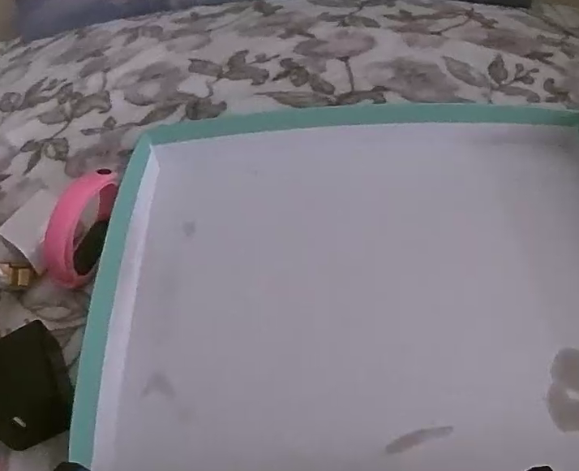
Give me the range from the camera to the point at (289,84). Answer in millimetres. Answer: 373 millimetres
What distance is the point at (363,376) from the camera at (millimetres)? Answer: 214 millimetres
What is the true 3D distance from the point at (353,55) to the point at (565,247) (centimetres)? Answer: 23.6 centimetres
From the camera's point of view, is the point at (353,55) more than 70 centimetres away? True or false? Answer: False
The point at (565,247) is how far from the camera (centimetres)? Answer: 25.1 centimetres
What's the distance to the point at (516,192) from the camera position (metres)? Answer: 0.280 metres
